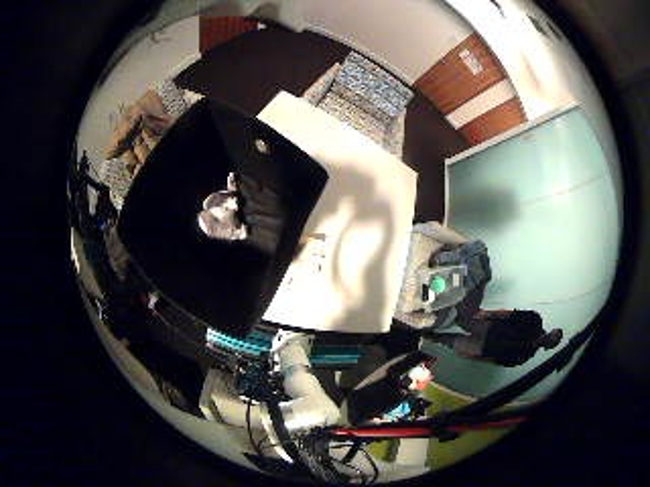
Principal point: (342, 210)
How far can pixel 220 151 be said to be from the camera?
0.300 m

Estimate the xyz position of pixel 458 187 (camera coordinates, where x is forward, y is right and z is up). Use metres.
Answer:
(2.207, 1.911, 0.315)

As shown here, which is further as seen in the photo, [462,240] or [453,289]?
[462,240]

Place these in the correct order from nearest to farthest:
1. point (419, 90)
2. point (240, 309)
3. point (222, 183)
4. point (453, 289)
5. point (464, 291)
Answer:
point (240, 309) → point (222, 183) → point (464, 291) → point (453, 289) → point (419, 90)

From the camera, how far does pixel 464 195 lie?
6.723ft

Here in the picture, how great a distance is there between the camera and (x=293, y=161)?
0.266m

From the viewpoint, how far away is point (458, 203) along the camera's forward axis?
2.110 metres

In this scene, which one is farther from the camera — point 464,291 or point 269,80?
point 269,80

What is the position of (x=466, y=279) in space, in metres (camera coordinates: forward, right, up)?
(1.045, 1.080, -0.650)

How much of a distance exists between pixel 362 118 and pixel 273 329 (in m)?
1.501

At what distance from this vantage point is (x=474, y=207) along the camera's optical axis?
5.969 feet

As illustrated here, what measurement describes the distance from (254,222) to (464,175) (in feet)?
9.676

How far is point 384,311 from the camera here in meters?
0.544

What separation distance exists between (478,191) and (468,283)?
60.15 inches

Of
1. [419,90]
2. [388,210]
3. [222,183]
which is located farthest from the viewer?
[419,90]

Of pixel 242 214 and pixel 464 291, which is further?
pixel 464 291

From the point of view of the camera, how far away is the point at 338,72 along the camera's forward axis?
40.25 inches

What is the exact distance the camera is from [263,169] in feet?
1.133

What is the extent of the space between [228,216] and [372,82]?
139.1 cm

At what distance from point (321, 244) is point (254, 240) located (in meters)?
0.203

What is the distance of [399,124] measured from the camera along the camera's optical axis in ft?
3.884

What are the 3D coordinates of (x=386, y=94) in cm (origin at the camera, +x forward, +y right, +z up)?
(111.4, 36.3, 97.5)

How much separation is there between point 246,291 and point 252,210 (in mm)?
245
